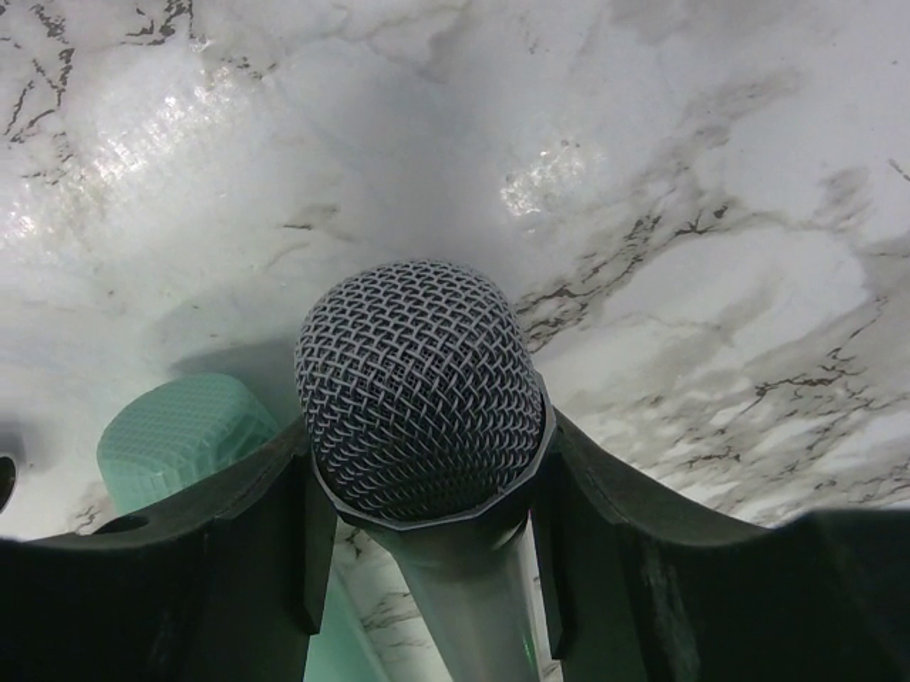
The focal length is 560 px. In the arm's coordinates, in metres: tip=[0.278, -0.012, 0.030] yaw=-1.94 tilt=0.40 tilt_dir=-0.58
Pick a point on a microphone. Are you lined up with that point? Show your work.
Microphone: pixel (428, 412)
Going straight down, the gripper lands at: (436, 417)
Gap right in the image ≈ -0.003 m
Gap up in the image ≈ 0.029 m
Image right, in the arm's axes = (cos(yaw), sin(yaw)) = (cos(-1.94), sin(-1.94)) = (-0.361, -0.933)
Image up, in the arm's axes = (-sin(yaw), cos(yaw)) = (0.933, -0.361)
Move = gap right × image right + gap up × image up = -0.003 × (-0.361, -0.933) + 0.029 × (0.933, -0.361) = (0.028, -0.008) m
Goal = tip + move = (0.278, -0.012) + (0.028, -0.008) = (0.306, -0.020) m
Distance to move = √(0.028² + (-0.008)²) = 0.029 m
Lined up (within 0.02 m)? 0.029 ≥ 0.02, so no
